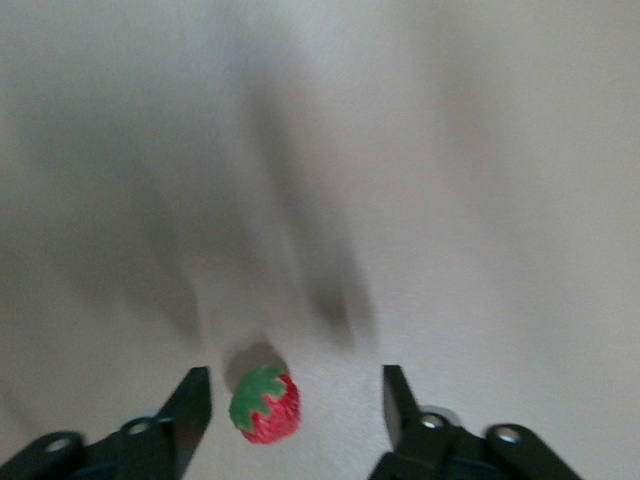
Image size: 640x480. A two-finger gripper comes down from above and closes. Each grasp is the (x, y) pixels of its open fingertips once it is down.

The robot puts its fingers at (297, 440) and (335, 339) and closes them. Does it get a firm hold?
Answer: No

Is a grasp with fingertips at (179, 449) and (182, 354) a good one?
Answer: No

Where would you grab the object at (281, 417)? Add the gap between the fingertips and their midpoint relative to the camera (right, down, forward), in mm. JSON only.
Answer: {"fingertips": [[208, 392], [322, 407]], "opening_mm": 54, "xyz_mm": [-26, 75, 181]}

